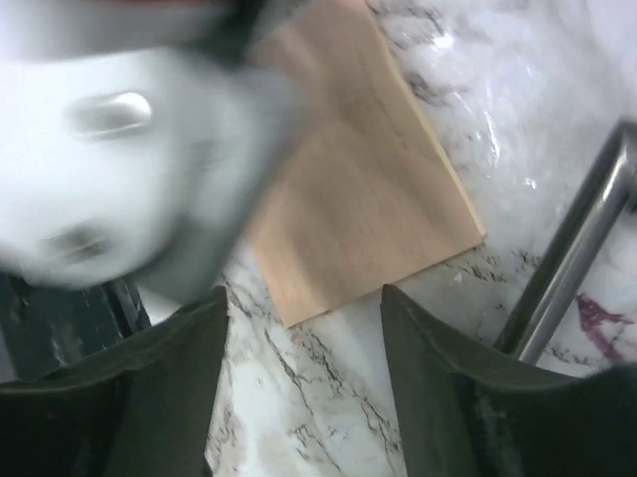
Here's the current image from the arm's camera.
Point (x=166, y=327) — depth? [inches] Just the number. 4.1
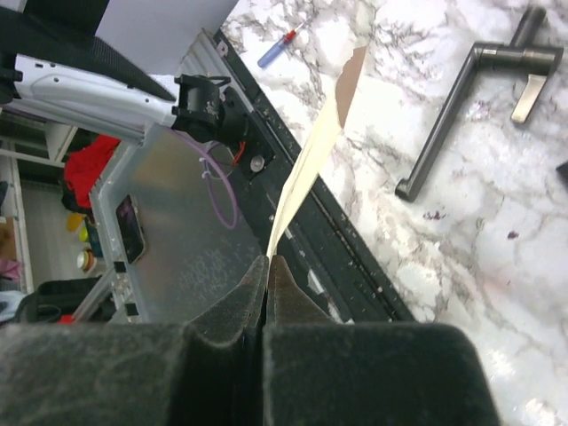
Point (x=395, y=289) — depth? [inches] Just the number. 17.1
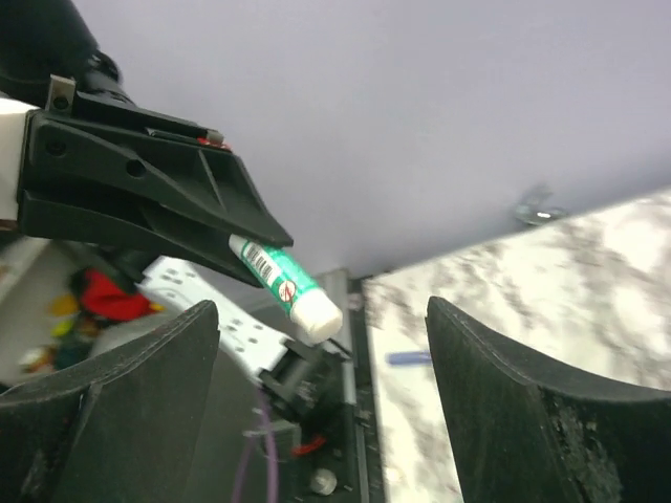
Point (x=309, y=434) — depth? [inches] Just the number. 22.1
